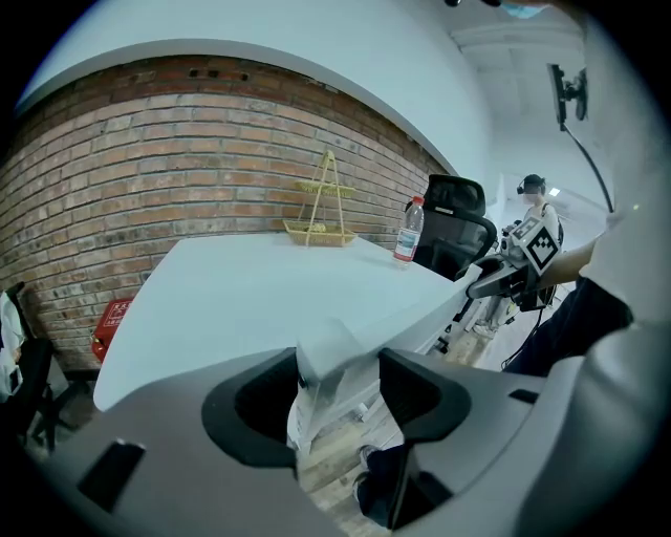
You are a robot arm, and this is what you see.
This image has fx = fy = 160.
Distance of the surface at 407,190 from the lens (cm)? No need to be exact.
Approximately 102 cm.
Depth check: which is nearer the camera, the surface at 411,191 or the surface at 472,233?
The surface at 472,233 is the nearer one.
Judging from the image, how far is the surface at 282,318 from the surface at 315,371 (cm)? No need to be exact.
18 cm or so.
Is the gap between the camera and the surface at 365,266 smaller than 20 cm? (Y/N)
N.
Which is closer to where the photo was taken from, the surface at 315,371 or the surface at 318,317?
The surface at 315,371 sits closer.
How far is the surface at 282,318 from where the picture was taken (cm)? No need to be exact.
It's about 22 cm away.
